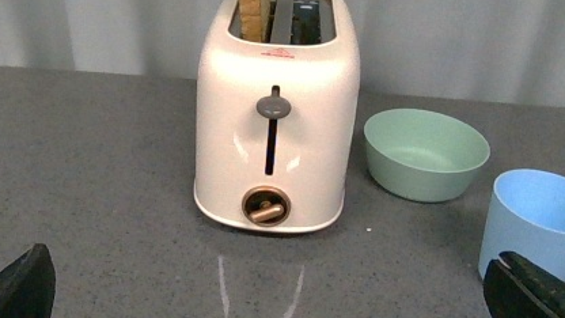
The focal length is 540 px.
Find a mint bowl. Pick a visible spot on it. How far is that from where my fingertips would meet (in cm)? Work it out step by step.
Where the fingertips would meet: at (264, 267), depth ≈ 10.2 cm
Mint bowl: at (427, 155), depth ≈ 59.1 cm
Ahead = object depth - fingertip depth = 59.1 - 10.2 = 48.9 cm
Right of the fingertips ≈ 22.1 cm
Down from the fingertips ≈ -1.9 cm
Total distance = √(ahead² + right² + down²) = √(48.9² + 22.1² + (-1.9)²) = 53.7 cm
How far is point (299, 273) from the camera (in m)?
0.44
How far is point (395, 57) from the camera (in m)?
0.72
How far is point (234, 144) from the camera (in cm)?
41.9
